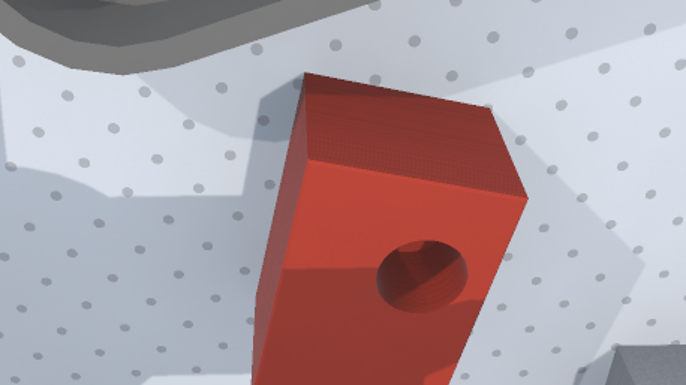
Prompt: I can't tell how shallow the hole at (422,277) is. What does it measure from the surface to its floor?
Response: about 22mm

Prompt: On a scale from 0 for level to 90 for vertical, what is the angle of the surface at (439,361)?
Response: about 0 degrees

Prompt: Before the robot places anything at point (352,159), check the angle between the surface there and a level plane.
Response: about 89 degrees

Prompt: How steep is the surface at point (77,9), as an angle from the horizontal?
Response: about 90 degrees

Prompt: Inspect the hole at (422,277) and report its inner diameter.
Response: about 19mm

